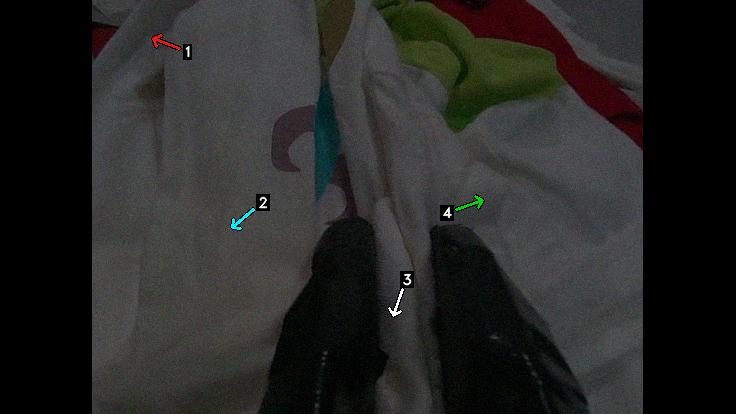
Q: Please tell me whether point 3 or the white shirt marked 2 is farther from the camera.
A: The white shirt marked 2
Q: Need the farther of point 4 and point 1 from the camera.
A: Point 1
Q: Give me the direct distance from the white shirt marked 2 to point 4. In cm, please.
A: 7.5 centimetres
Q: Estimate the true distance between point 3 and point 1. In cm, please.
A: 18.4 centimetres
